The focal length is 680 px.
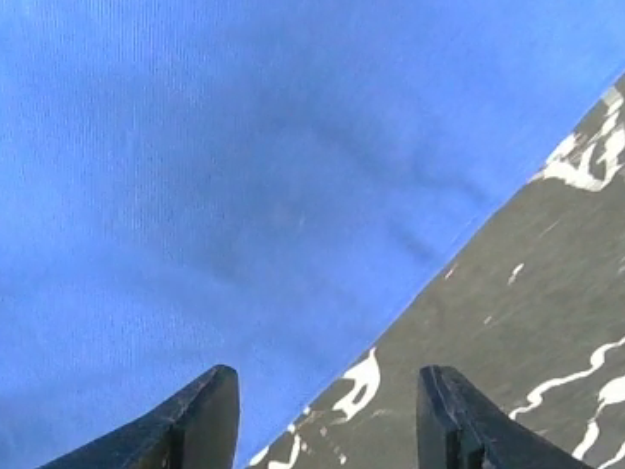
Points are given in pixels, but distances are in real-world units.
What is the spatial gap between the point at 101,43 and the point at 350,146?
58 millimetres

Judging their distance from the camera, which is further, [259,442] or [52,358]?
[259,442]

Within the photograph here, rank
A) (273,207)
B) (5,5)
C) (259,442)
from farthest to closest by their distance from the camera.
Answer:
(259,442), (273,207), (5,5)

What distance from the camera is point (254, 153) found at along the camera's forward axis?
0.16 m

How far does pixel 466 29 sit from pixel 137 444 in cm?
10.6

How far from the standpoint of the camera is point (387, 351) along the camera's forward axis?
20.4 cm

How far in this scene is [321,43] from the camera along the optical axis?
148 millimetres

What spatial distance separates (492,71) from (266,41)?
4.9 cm

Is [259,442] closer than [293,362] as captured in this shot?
No

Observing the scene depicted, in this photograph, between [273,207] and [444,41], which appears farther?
[273,207]

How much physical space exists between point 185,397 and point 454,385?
4.9 cm

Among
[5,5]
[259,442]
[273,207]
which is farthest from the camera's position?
[259,442]

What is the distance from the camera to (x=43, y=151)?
163 millimetres

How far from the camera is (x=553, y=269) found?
0.19 meters

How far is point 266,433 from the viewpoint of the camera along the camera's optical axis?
21.6 centimetres

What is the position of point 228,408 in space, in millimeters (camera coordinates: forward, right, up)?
(135, -17, -35)

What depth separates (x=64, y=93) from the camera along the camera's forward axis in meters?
0.15

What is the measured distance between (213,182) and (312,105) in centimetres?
3.1

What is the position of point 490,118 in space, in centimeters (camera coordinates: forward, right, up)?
(15.6, 4.1, 2.6)

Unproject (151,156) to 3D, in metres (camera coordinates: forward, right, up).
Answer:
(0.163, -0.037, 0.018)

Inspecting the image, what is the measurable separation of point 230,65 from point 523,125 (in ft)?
0.22

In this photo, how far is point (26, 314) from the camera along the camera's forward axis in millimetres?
188

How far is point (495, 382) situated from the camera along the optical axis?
21.0 centimetres
